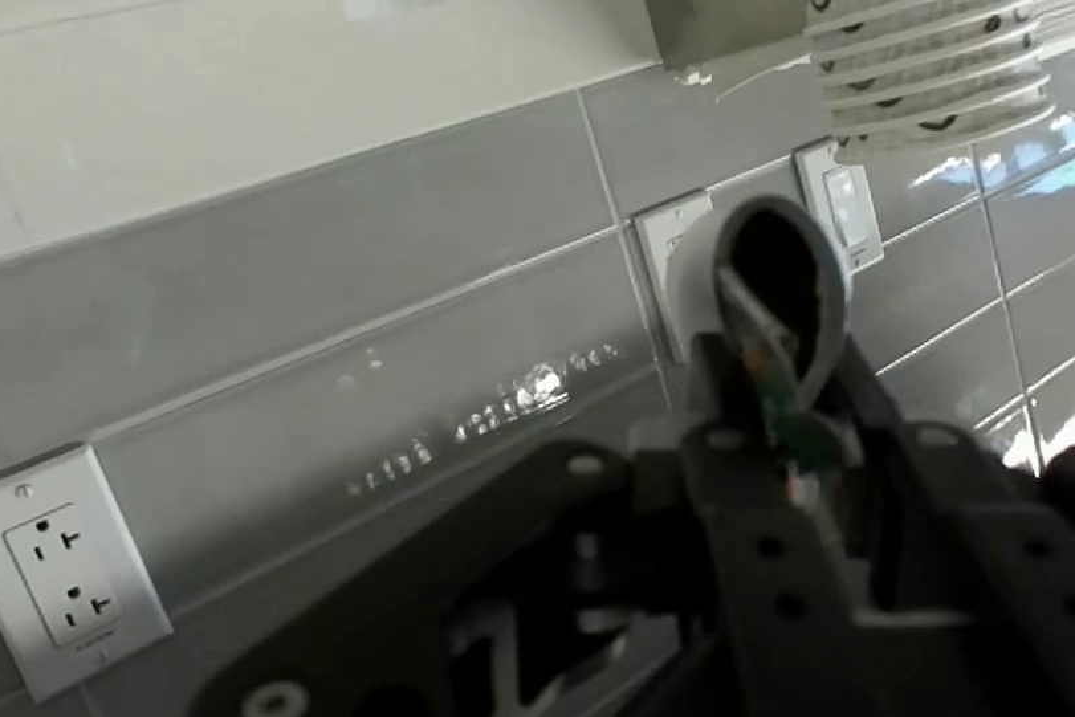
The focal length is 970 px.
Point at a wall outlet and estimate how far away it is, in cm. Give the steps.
Location: (36, 524)
Endpoints: (11, 469), (108, 665)
Size in the image = sqrt((108 - 11)**2 + (665 - 469)**2) = 219 px
Real size ~ 11.6 cm
Depth = focal length * real size / size in the image = 970 * 11.6 / 219 = 51.4 cm
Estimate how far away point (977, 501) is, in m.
0.107
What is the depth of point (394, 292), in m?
0.594
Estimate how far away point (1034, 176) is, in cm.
94.1
